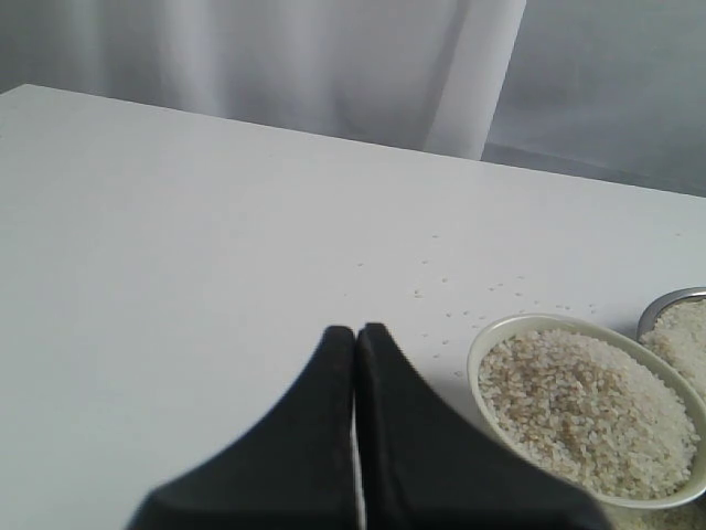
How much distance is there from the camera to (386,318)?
402 millimetres

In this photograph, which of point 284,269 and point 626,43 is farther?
point 626,43

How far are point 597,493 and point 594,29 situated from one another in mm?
539

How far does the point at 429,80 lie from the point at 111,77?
413 millimetres

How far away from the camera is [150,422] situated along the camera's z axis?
0.310 meters

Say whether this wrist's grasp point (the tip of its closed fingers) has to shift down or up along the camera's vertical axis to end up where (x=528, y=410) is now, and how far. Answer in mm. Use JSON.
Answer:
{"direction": "down", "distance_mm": 58}

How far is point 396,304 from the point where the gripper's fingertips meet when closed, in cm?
29.8

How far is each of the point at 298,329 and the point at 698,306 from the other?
0.291 m

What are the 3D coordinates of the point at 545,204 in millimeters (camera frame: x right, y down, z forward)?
(203, -37, 570)

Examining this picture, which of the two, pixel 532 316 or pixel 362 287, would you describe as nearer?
pixel 532 316

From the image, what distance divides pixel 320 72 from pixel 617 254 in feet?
1.310

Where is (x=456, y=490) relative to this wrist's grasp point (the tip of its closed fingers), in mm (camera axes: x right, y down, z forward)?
(9, -6, -63)

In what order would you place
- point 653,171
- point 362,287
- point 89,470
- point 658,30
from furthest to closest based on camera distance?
point 653,171, point 658,30, point 362,287, point 89,470

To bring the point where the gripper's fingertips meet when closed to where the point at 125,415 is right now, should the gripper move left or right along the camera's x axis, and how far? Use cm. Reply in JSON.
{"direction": "left", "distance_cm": 13.0}

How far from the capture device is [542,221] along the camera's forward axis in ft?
1.778

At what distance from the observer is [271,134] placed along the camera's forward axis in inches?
25.34

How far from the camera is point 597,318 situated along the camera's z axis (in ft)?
1.391

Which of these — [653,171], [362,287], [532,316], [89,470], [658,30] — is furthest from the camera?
[653,171]

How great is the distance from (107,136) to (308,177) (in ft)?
0.745

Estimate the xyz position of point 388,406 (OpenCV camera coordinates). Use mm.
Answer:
(6, 25, 82)

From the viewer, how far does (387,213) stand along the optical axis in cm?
52.3

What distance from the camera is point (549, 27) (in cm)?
62.5

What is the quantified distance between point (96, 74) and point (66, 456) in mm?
571

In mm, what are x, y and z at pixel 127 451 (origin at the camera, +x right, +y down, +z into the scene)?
(-120, 113, 295)

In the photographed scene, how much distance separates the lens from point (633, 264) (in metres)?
0.495

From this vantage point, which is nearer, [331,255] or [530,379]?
[530,379]

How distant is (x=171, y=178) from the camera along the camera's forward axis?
0.537 m
